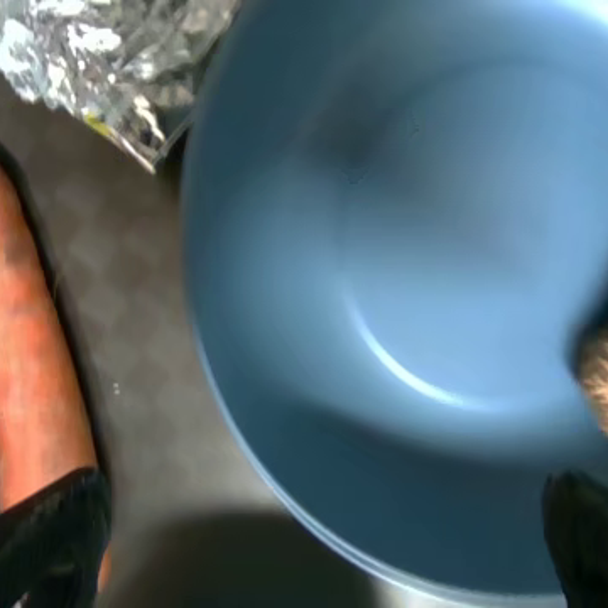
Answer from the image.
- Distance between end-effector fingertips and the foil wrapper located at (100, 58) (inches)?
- 5.1 inches
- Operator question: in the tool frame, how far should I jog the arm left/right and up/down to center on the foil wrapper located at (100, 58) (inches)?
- left: 2.5 inches; up: 2.6 inches
